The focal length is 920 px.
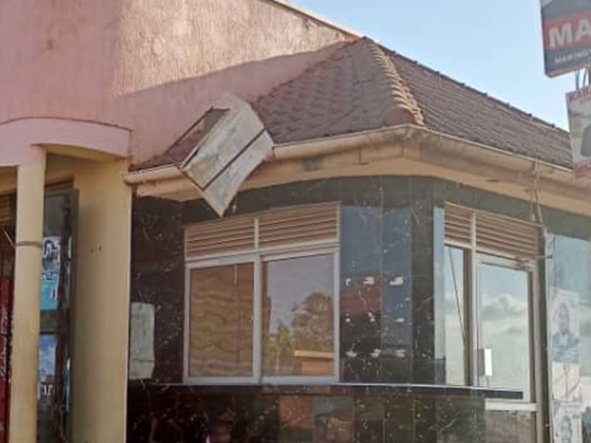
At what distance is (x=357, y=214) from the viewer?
26.3 feet

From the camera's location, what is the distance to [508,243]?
29.3 feet

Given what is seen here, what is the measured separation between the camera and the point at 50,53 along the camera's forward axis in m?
8.62

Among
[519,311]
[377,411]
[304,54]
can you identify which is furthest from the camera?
[304,54]

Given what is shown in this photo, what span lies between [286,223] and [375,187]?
0.93m

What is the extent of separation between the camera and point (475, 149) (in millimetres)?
7558

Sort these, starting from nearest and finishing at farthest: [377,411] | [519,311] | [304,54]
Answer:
[377,411] → [519,311] → [304,54]

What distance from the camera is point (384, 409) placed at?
7.57m

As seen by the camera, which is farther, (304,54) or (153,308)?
(304,54)

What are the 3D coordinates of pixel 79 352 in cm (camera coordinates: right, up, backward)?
(-209, -127, -876)

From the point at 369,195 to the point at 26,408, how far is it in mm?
3566

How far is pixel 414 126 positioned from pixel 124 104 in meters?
3.15

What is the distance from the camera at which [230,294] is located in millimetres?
8786

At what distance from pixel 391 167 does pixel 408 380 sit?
1.78 m

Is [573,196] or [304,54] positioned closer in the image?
[573,196]

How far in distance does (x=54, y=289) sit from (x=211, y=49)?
323 centimetres

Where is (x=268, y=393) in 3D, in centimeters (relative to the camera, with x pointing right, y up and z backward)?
(-23, -150, -805)

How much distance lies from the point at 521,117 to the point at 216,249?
457cm

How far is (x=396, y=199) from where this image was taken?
800cm

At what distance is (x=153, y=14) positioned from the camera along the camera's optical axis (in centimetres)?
943

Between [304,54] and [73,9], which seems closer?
[73,9]

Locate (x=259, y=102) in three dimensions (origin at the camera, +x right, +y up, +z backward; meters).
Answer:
(-0.40, 1.26, -10.00)

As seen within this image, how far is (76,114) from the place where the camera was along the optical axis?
861cm
